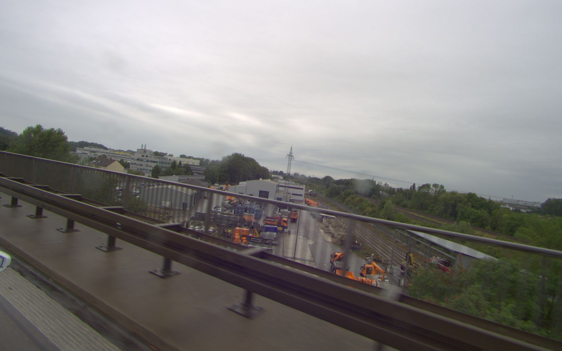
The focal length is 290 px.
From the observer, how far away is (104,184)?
6.24 meters

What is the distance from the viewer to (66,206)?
4.44 m

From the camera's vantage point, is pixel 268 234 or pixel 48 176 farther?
pixel 268 234

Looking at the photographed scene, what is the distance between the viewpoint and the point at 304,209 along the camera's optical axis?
3651mm

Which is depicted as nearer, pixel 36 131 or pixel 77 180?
pixel 77 180

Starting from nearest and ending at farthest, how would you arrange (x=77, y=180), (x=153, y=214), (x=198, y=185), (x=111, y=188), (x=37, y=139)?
(x=198, y=185)
(x=153, y=214)
(x=111, y=188)
(x=77, y=180)
(x=37, y=139)

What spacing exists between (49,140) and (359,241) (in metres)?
69.4

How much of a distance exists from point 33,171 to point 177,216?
20.6 feet

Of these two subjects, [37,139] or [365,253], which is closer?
[37,139]

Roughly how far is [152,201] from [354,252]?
65.7 meters

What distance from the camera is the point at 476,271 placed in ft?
66.5

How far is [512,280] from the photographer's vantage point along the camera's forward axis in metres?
19.3

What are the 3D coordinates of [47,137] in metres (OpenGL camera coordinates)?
(-43.11, 8.07, -53.02)

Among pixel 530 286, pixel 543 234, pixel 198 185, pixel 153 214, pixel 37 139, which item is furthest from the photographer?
pixel 37 139

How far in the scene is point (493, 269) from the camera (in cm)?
2038

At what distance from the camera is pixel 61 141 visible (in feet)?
185

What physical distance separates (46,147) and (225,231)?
3771 cm

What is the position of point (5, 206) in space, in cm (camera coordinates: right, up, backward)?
(-588, -47, -614)

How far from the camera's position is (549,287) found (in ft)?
65.6

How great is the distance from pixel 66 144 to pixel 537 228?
237 ft

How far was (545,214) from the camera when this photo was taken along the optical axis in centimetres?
2258

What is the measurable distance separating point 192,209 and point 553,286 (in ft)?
82.0

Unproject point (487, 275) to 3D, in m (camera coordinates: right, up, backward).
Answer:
(14.14, -6.12, -19.93)
